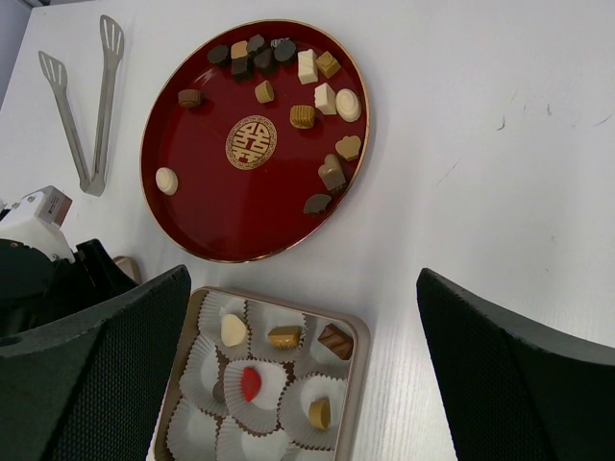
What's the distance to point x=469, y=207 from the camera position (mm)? It's 365 millimetres away.
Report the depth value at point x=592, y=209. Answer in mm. That's 329 millimetres.
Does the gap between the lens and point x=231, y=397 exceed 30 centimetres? Yes
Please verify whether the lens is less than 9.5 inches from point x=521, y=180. No
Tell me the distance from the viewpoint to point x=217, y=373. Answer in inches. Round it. That's 16 inches.
